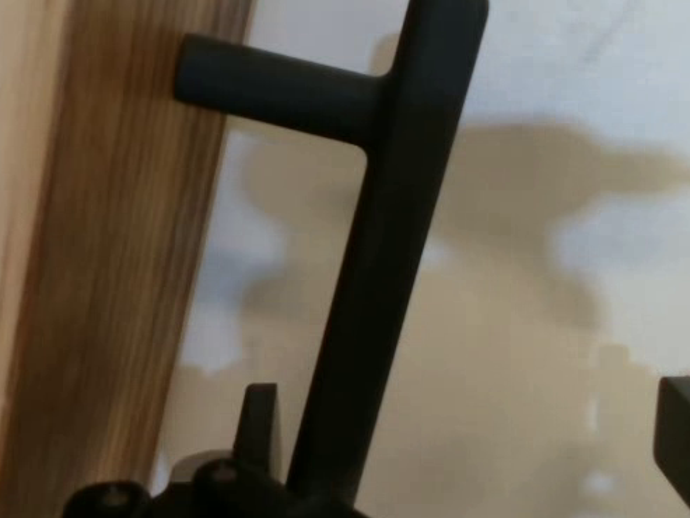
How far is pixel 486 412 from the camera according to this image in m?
0.239

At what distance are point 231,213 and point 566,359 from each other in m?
0.101

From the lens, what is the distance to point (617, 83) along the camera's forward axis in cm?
22.1

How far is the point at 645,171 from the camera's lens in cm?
22.3

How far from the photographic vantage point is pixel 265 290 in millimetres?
243

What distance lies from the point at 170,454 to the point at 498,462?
0.096 meters

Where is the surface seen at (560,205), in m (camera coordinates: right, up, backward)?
(0.057, 0.014, -0.227)

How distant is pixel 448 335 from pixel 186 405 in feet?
0.264

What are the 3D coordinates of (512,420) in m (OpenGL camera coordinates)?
(0.046, -0.045, -0.238)

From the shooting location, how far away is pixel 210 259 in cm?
24.3

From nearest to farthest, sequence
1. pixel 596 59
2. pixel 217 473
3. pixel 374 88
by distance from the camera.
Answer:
pixel 217 473 → pixel 374 88 → pixel 596 59

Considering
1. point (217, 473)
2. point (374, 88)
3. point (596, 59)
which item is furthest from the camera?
point (596, 59)

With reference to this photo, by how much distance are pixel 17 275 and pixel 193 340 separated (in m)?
0.122

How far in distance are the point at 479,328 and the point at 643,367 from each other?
1.72 inches

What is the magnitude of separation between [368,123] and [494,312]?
91 millimetres

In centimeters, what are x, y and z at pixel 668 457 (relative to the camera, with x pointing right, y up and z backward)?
(6.3, -3.9, -17.1)

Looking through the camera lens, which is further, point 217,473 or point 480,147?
point 480,147

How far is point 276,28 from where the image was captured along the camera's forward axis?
0.230 m

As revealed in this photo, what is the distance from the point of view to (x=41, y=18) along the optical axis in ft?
0.389

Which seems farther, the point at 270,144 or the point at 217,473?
the point at 270,144

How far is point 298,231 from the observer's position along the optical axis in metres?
0.238

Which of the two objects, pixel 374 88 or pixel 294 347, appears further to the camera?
pixel 294 347

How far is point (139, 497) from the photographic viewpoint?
0.118 m
